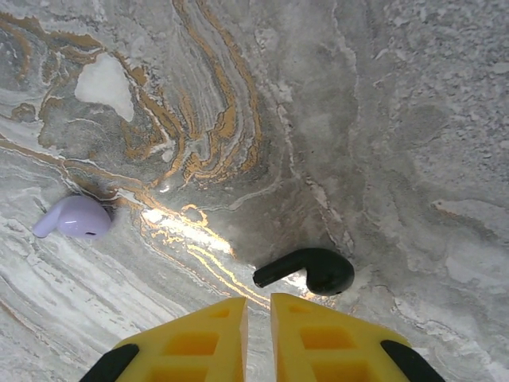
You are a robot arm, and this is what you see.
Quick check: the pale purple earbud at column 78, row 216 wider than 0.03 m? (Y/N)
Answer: N
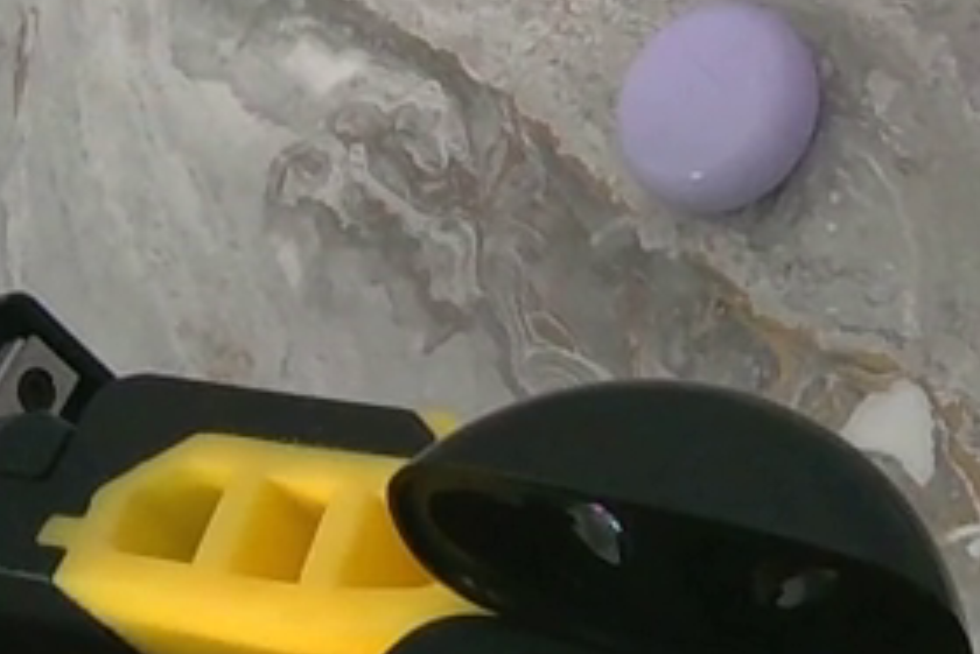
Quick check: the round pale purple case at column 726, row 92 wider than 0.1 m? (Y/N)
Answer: N
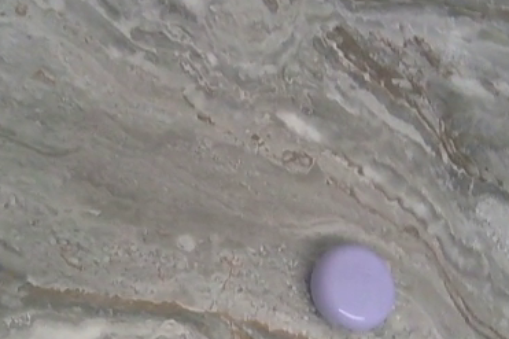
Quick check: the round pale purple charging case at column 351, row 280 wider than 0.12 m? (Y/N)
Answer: N
